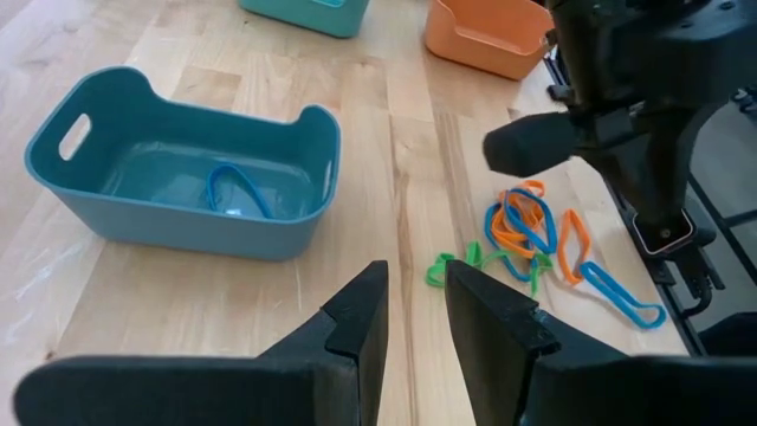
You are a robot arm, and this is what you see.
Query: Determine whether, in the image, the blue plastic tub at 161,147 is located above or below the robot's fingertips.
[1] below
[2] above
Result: [2] above
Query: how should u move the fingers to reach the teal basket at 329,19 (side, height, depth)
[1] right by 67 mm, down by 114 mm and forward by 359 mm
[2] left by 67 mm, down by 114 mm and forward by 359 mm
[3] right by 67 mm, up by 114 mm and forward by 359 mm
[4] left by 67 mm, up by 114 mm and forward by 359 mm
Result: [4] left by 67 mm, up by 114 mm and forward by 359 mm
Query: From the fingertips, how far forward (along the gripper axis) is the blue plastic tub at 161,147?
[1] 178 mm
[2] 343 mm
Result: [1] 178 mm
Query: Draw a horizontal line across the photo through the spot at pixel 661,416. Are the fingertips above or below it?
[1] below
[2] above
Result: [2] above
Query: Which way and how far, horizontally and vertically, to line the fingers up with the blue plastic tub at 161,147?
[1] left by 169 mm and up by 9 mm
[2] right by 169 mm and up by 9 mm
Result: [1] left by 169 mm and up by 9 mm
